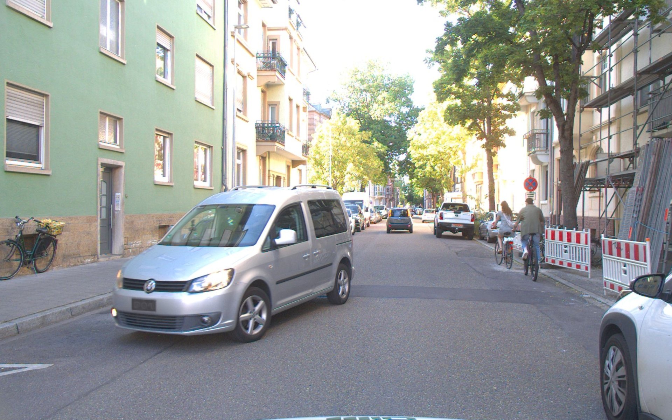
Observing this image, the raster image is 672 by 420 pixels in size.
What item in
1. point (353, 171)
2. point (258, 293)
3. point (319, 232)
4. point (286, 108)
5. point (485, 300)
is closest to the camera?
point (258, 293)

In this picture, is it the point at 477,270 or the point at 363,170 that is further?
the point at 363,170

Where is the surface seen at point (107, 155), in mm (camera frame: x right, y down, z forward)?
(-5890, -1222, 14237)

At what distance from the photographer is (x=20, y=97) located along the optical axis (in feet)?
36.7

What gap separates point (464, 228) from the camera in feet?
96.1

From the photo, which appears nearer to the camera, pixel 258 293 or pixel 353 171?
pixel 258 293

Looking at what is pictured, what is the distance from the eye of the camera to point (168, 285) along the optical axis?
621cm

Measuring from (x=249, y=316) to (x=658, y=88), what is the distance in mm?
13647

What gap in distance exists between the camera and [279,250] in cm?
713

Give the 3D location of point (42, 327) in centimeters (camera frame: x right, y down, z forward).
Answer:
(-413, 159, 782)

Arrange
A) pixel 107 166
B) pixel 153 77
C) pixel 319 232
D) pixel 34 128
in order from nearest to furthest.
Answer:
pixel 319 232 → pixel 34 128 → pixel 107 166 → pixel 153 77

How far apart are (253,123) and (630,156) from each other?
16878 millimetres

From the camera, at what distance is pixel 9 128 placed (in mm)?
11048

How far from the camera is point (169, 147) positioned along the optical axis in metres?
18.3

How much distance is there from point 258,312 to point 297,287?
0.91m

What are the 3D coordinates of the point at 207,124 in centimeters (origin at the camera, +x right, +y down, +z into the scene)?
(-506, -294, 2128)

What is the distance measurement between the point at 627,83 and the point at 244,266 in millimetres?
14835

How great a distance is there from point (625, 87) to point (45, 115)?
1604 centimetres

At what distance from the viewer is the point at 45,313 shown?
8.09 metres

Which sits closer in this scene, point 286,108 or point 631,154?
point 631,154

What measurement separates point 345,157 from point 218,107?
3696cm

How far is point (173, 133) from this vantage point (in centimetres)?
1834

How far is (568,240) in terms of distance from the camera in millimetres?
14377
